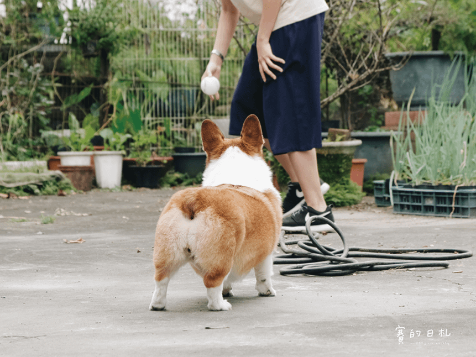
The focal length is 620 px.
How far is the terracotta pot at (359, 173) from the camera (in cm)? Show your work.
Edges: (366, 159), (361, 187)
Real span ≈ 32.6 cm
Span in the image = √((366 - 361)² + (187 - 159)²) = 28 px
Distance = focal length × real span / span in the image = 620 × 32.6 / 28 = 721.9 cm
